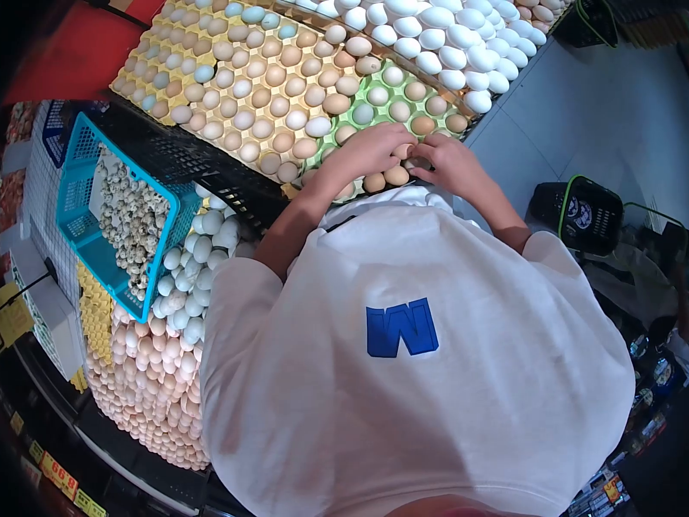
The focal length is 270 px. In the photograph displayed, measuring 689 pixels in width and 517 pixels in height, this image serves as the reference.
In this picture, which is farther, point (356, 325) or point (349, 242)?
point (349, 242)

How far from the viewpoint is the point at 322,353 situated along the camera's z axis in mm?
189

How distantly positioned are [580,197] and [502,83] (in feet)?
4.302

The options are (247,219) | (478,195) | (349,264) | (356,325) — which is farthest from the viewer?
(247,219)

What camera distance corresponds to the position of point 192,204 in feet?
1.640

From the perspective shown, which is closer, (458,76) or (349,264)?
(349,264)

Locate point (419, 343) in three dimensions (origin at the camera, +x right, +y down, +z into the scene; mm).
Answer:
(54, 62, 181)

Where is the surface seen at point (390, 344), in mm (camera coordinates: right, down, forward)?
(33, 63, 185)

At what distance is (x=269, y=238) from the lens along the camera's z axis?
372 millimetres

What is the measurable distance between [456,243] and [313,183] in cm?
21.8

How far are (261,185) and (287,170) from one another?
0.087 meters

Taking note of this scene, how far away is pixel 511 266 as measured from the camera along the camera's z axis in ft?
0.573

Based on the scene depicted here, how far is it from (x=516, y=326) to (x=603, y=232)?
160.4cm

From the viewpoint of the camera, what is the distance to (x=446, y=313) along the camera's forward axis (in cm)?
18.7

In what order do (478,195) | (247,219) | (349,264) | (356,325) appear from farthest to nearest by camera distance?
1. (247,219)
2. (478,195)
3. (349,264)
4. (356,325)

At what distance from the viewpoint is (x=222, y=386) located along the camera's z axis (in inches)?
7.64

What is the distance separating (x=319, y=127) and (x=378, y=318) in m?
0.350

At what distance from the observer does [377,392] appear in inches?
6.18

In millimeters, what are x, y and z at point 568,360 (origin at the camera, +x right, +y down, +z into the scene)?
(146, 67, 117)

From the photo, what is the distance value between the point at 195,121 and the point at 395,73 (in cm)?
39.0

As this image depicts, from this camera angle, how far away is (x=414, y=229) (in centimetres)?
27.6

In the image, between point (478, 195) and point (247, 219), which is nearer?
point (478, 195)

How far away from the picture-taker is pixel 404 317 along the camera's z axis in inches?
7.96
